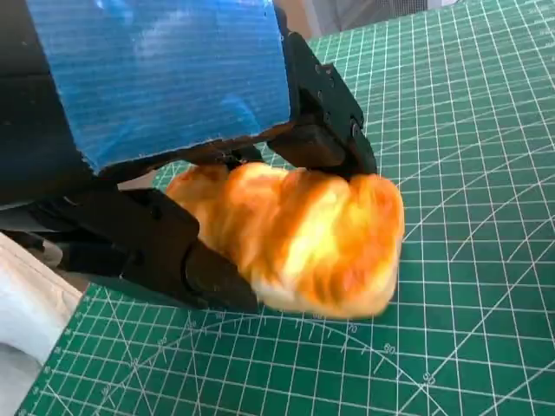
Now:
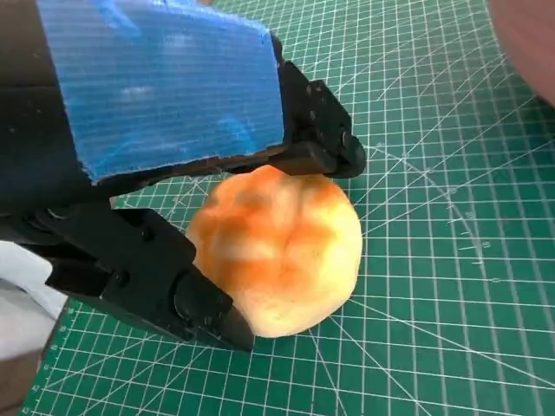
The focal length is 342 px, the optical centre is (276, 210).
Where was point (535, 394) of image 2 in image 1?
out of view
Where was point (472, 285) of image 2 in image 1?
out of view
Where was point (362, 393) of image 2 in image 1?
out of view
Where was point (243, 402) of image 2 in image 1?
out of view
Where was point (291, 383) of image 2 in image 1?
out of view
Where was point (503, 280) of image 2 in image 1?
out of view
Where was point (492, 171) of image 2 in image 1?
out of view
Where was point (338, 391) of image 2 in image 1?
out of view
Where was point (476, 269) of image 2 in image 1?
out of view
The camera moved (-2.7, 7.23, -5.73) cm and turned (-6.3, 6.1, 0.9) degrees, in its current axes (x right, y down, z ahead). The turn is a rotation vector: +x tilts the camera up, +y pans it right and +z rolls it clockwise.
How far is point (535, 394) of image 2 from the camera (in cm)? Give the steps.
In image 1: out of view, so can't triangulate
Estimated depth ≈ 11.5 cm
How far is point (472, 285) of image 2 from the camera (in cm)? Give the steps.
In image 1: out of view, so can't triangulate
Estimated depth ≈ 13.9 cm
